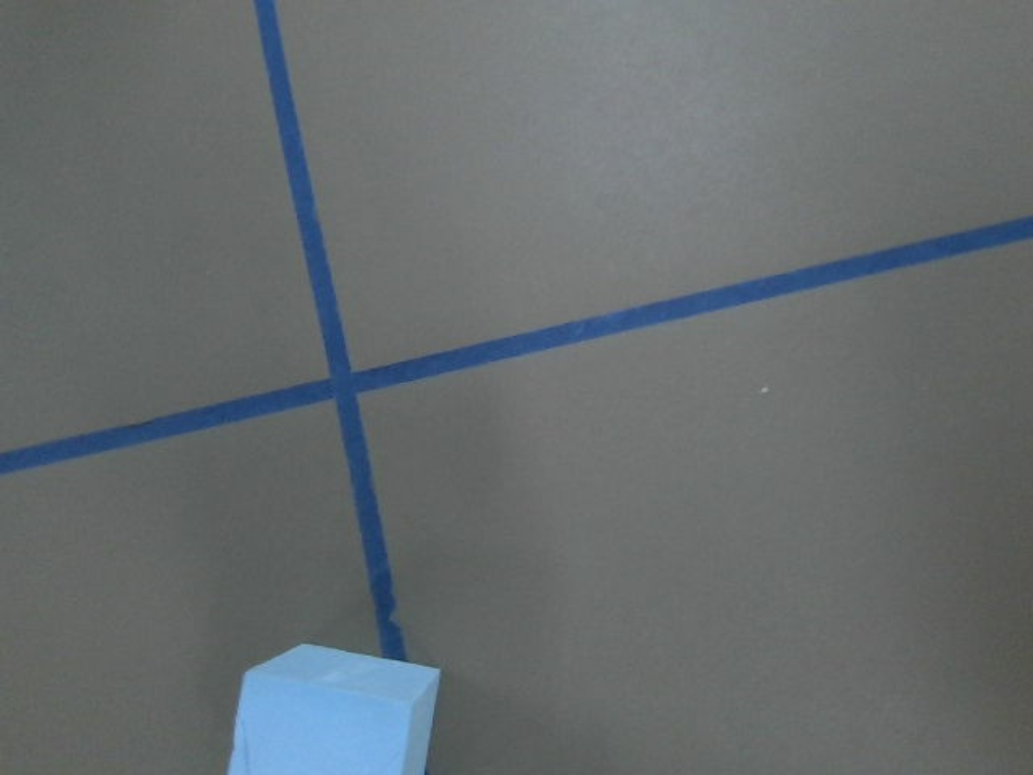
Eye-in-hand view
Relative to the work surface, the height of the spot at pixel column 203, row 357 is 0.0 centimetres.
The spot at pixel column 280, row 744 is 6.8 centimetres above the work surface.
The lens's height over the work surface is 32.4 centimetres.
